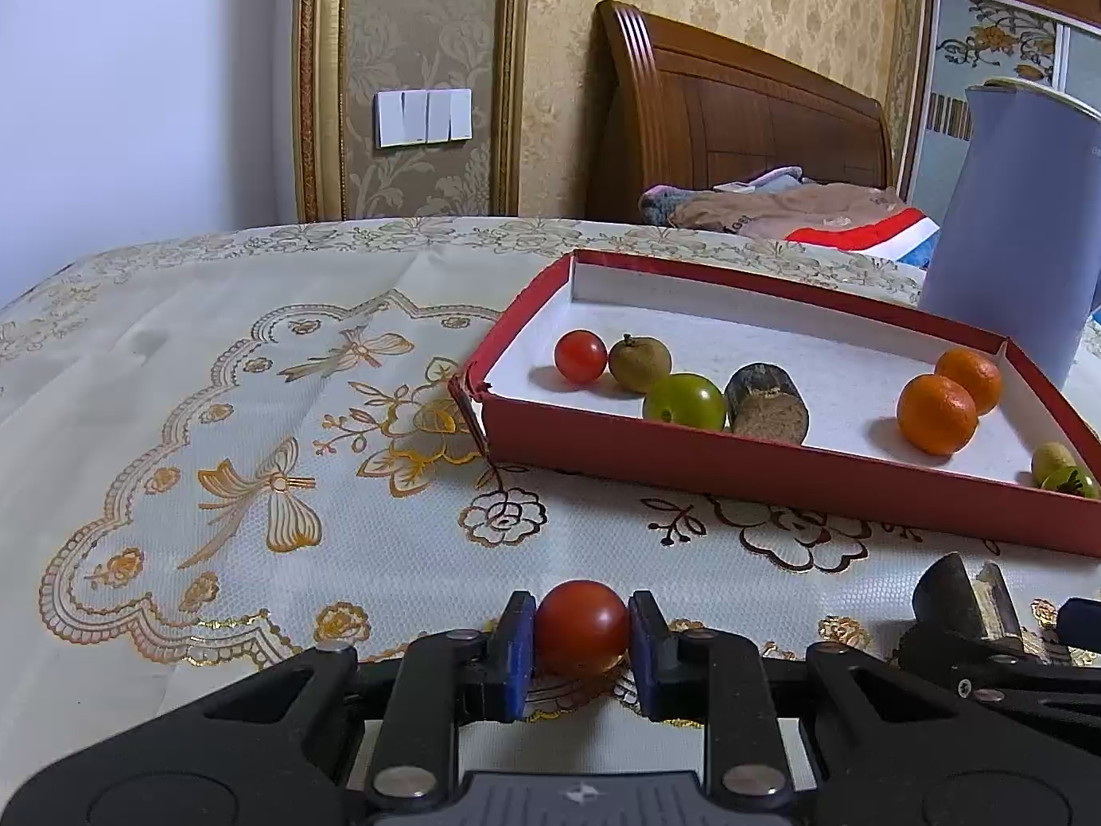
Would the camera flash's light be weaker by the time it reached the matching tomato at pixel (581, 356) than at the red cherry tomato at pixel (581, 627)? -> Yes.
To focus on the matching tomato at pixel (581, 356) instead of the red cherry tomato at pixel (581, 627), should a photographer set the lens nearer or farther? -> Farther.
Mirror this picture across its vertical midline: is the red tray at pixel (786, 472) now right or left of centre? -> Left.
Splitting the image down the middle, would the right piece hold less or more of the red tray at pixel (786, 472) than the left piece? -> More.
